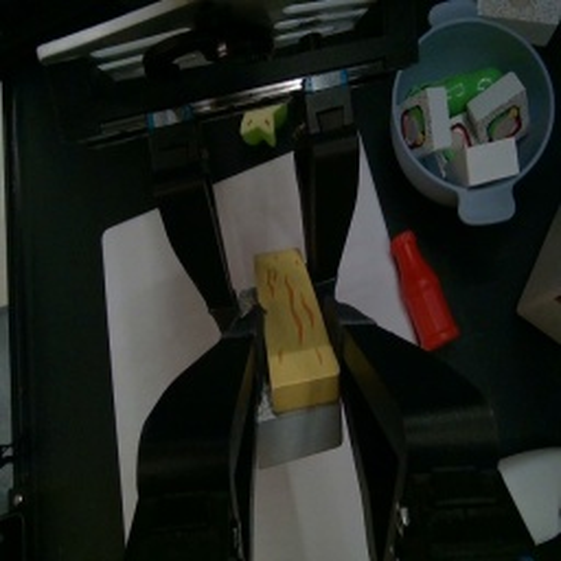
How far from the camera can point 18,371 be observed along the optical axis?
1.047 feet

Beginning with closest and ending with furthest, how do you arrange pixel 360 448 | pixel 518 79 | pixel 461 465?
pixel 461 465 < pixel 360 448 < pixel 518 79

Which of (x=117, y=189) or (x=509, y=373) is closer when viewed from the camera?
(x=509, y=373)

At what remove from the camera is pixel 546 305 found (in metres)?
0.23

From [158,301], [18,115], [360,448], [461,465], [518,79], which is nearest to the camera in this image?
[461,465]

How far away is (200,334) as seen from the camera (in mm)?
300

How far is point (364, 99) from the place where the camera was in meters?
0.32

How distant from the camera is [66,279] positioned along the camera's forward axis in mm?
334

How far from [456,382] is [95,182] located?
375 millimetres

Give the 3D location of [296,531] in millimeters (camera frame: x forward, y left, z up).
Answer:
(255, -11, -141)

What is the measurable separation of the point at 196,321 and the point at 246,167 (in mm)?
117

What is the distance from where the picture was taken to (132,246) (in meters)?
0.33

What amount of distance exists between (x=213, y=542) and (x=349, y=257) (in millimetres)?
242

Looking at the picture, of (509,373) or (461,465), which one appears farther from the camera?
(509,373)

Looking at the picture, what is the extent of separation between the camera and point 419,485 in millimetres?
72

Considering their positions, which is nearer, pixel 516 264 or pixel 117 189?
pixel 516 264

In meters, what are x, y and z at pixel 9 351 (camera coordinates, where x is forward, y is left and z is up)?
(0.326, 0.261, -0.052)

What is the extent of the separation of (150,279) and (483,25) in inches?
12.57

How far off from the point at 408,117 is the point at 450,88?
1.66 inches

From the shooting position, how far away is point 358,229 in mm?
296

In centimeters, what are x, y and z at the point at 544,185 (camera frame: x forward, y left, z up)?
(28.5, -21.9, 5.9)

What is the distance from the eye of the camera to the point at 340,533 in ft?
0.82

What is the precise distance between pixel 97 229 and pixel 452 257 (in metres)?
0.33
